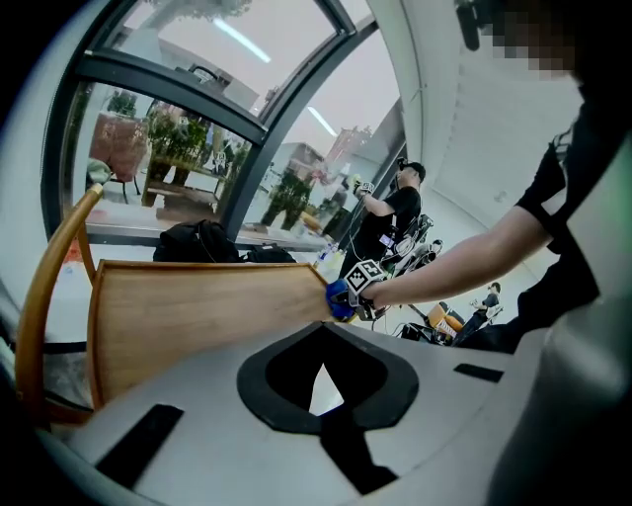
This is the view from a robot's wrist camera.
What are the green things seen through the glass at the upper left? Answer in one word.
Plants

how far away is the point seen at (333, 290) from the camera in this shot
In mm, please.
505mm.

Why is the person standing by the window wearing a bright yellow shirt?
The shirt is black, not yellow.

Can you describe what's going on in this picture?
A fisheye view shows a bright indoor room with large dark-framed windows looking out on plants and outdoor furniture. Someone in the foreground reaches an arm across toward a wooden panel, with a device bearing black-and-white markers at the hand. Other people in dark clothes are further back in the room.

